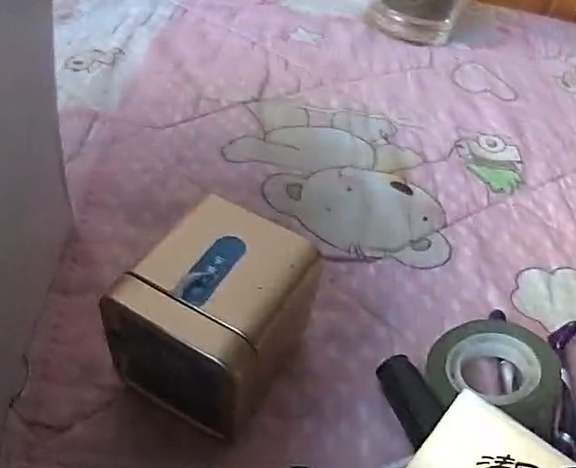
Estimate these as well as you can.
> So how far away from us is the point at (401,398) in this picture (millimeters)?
about 169 millimeters
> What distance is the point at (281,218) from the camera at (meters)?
about 0.235 meters
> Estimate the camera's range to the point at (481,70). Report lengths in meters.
about 0.373 meters
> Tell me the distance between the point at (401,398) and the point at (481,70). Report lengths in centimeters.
about 28.8 centimeters
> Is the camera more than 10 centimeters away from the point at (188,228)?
yes
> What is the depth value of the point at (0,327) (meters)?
about 0.152 meters
